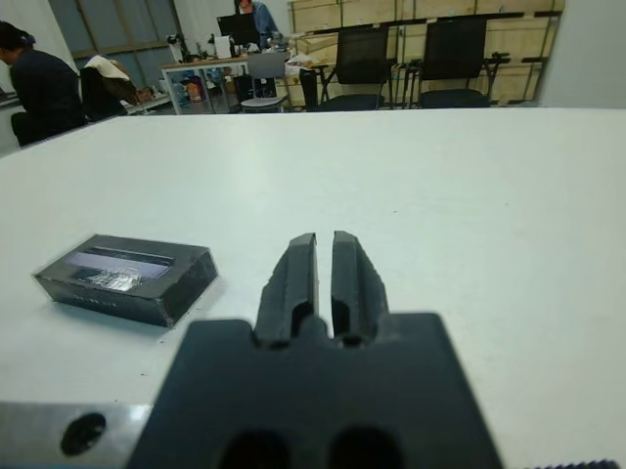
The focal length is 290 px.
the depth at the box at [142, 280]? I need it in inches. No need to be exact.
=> Roughly 8 in.
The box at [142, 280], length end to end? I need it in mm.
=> Maybe 123 mm.
